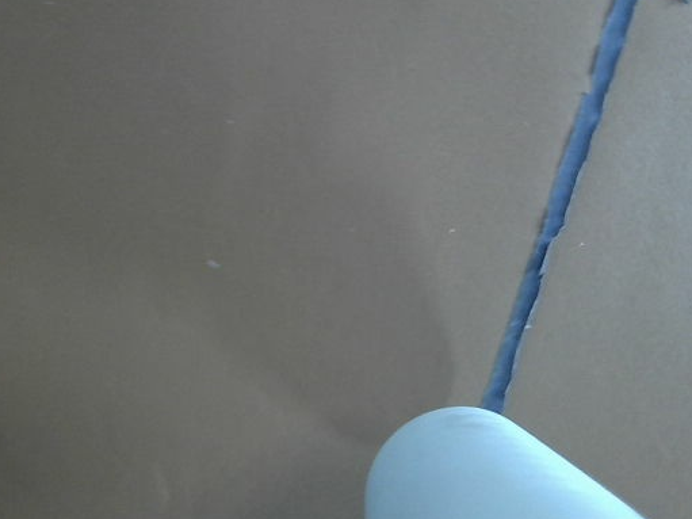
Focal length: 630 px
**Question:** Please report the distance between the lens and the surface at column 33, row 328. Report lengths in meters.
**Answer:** 0.221 m

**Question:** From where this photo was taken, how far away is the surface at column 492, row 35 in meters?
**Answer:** 0.219 m

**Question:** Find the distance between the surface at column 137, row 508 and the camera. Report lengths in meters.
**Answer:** 0.234 m

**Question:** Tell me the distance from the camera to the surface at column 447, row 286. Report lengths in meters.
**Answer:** 0.230 m

